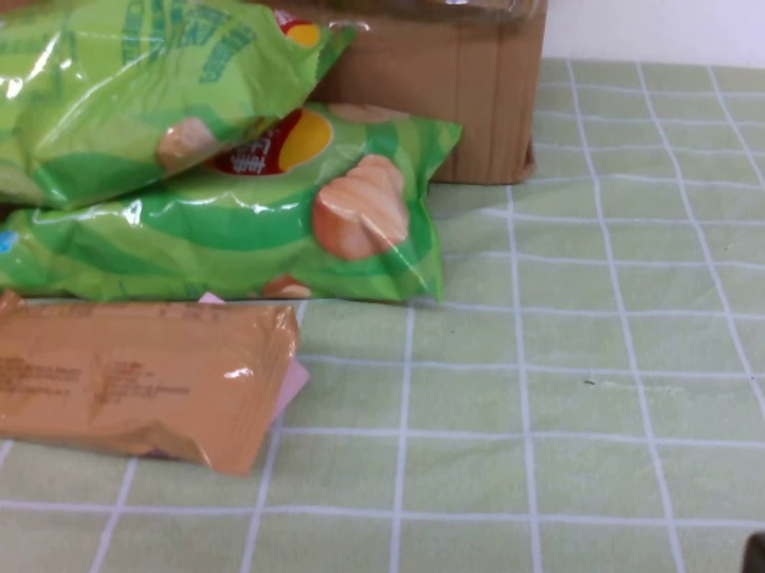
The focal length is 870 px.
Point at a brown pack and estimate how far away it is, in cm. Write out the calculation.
Pixel: (137, 379)
Edge pixels: (147, 453), (149, 303)
Size in the image = sqrt((149 - 147)^2 + (453 - 303)^2) = 150 px
Actual size ≈ 5.4 cm
Depth = focal length * actual size / size in the image = 870 * 5.4 / 150 = 31.3 cm
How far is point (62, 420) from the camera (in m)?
0.294
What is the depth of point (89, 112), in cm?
33.3
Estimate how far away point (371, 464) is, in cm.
32.2
